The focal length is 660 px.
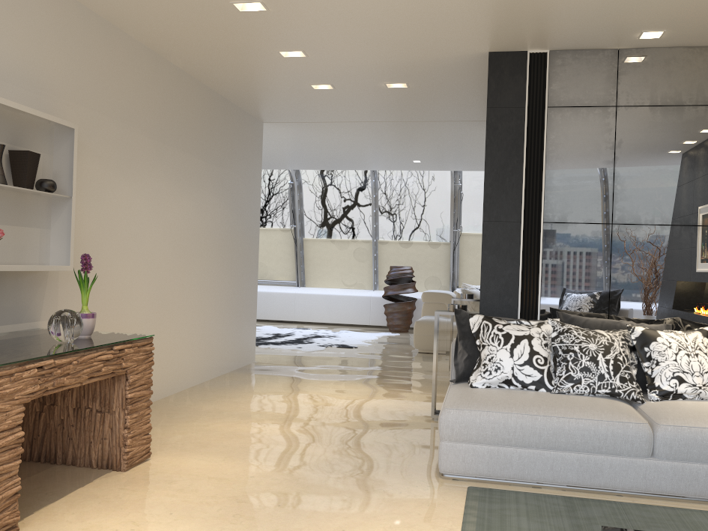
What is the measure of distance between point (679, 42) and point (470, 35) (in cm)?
150

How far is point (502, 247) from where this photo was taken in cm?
510

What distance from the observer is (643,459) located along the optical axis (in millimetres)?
3592

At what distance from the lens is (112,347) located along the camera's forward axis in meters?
3.58

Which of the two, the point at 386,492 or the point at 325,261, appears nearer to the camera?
the point at 386,492

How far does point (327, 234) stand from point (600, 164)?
28.9 ft

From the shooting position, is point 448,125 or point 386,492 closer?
point 386,492

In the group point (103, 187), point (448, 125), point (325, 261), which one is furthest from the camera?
point (325, 261)

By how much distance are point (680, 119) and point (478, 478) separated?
3033mm

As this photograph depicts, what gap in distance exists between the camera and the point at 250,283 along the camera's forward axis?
308 inches

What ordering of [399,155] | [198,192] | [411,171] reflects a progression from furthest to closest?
[411,171] → [399,155] → [198,192]

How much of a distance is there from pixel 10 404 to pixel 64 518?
642 mm

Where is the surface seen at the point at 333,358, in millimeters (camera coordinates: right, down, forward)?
(-262, 1204, 8607)

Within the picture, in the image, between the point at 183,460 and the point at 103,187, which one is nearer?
the point at 183,460

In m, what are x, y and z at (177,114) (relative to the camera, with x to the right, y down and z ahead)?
(-1.55, -1.33, 5.87)

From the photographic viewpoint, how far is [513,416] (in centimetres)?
374

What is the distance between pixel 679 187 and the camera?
486 cm

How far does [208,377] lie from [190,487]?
3.25 m

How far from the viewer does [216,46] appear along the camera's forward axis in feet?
17.2

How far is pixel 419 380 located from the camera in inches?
280

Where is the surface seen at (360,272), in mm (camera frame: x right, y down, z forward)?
(137, 137, 13468)

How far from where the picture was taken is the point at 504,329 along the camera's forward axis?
4.38 m

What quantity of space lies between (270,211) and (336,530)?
10.9 m
